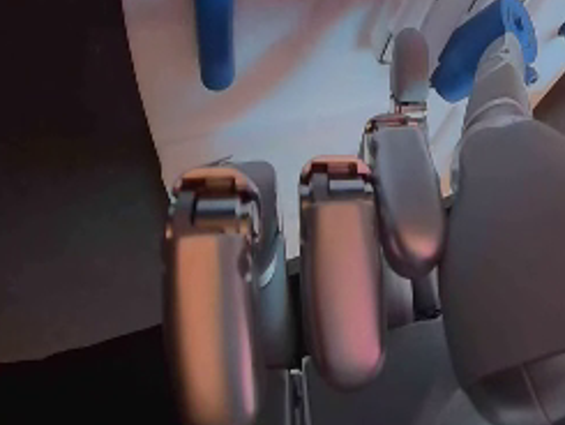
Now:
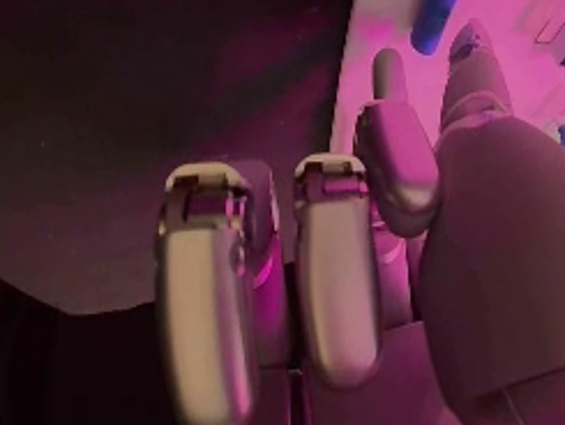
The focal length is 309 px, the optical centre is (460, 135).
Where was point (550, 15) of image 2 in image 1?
[391, 26]
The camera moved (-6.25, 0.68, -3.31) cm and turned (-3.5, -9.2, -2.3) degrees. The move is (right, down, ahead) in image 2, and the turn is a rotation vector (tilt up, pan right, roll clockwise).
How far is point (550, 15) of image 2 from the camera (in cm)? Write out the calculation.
Match in image 1: (391, 26)
Lens distortion: too large to triangulate
Depth by eye ≈ 17.8 cm
